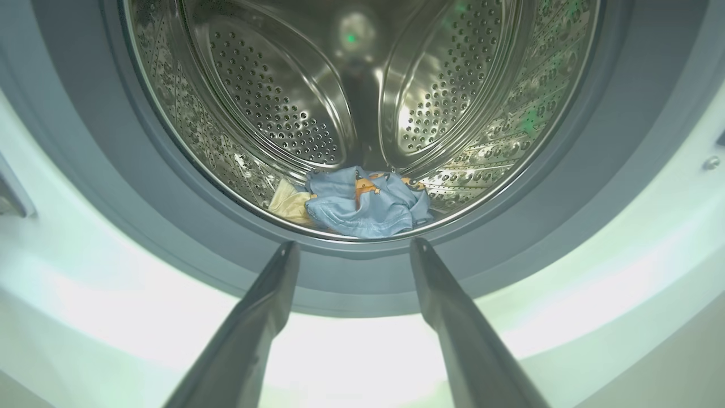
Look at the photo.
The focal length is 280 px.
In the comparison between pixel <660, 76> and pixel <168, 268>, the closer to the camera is pixel <660, 76>.
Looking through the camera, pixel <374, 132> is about 18 inches away.
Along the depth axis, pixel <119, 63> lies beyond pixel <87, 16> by 1 inch.
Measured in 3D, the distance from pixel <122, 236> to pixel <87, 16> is 4 inches.
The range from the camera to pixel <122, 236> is 6 inches.
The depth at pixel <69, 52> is 4 inches.
